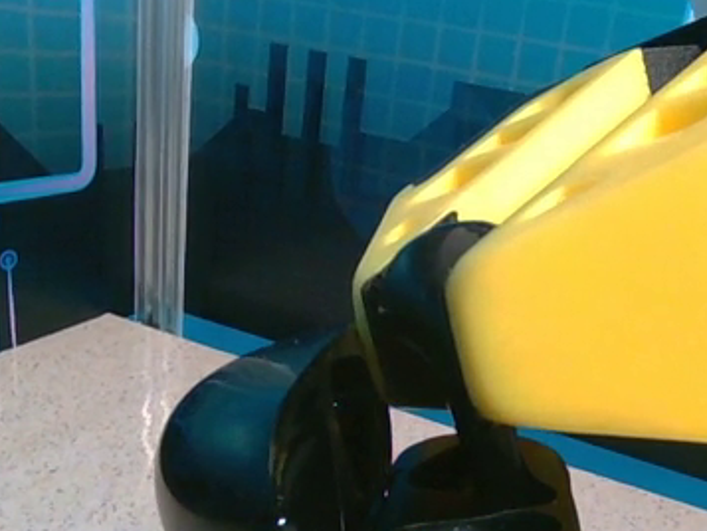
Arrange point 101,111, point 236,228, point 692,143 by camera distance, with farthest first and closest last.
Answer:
point 236,228 → point 101,111 → point 692,143

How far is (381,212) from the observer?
758mm

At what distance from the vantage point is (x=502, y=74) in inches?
26.46

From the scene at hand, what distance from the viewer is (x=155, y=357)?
773 millimetres

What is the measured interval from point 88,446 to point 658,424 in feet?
2.001

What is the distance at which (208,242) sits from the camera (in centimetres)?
87.3

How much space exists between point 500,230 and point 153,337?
2.572ft

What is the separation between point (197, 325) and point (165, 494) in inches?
33.28

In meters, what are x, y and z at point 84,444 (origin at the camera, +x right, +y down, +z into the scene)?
(-0.205, 0.139, 0.617)

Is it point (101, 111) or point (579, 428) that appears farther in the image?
point (101, 111)

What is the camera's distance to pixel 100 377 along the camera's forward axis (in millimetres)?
723

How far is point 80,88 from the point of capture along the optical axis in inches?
30.31

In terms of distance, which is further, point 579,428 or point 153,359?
point 153,359

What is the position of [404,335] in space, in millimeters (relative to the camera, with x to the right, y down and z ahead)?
(5, 7, 78)

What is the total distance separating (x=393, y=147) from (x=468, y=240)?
666 mm

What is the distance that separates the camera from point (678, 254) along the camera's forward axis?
0.061 metres

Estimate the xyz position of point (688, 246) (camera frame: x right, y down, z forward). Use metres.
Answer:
(0.027, -0.002, 0.060)

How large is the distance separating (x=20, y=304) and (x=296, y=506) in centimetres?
76.2

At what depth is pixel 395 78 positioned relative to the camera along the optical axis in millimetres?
722

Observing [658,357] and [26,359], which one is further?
[26,359]

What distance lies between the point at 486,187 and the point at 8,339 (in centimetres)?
75.0

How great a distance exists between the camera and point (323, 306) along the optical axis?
81.8 cm

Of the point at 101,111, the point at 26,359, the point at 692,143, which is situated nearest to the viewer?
the point at 692,143
